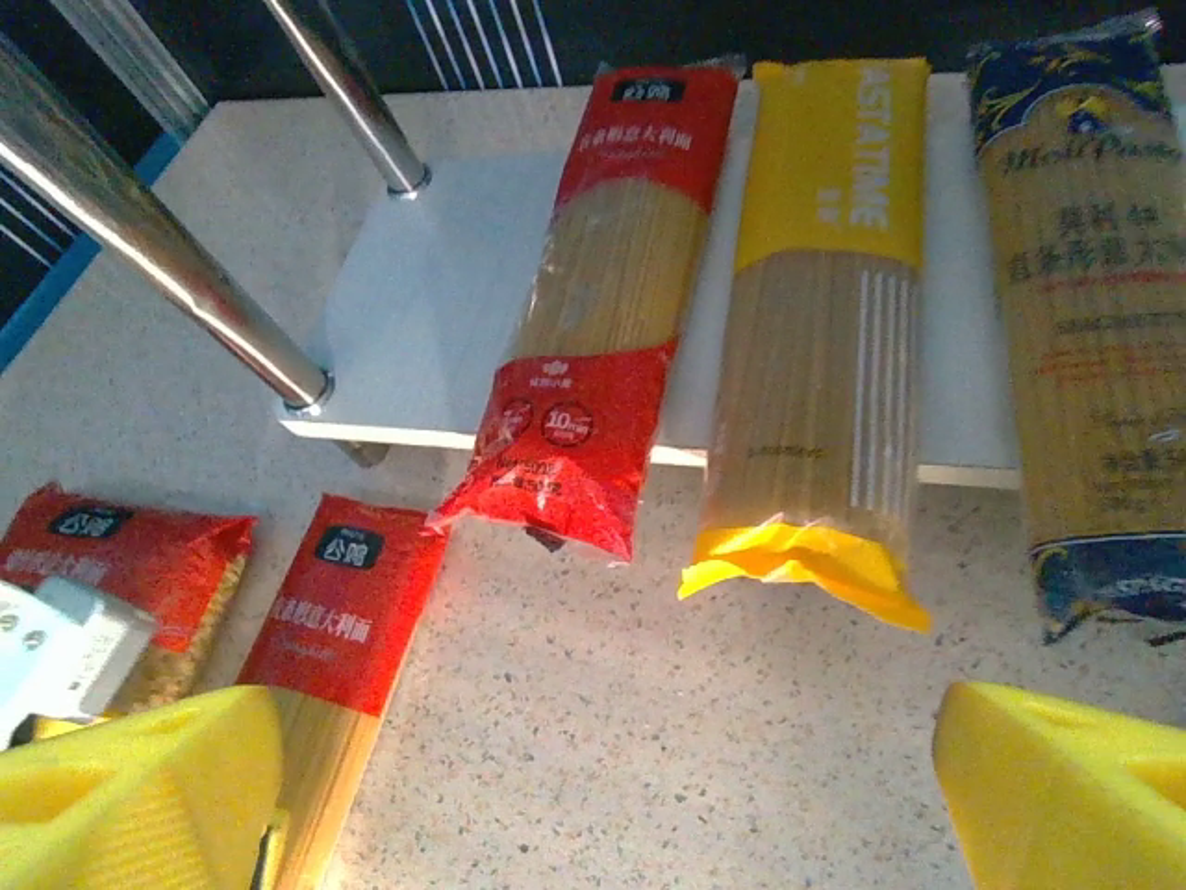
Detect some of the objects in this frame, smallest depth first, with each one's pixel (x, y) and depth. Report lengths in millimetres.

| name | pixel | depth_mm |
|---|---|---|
| yellow pasta package | [812, 458] | 259 |
| red spaghetti package | [567, 429] | 289 |
| red spaghetti package | [330, 649] | 349 |
| red spaghetti package | [182, 568] | 385 |
| white shelf | [428, 297] | 401 |

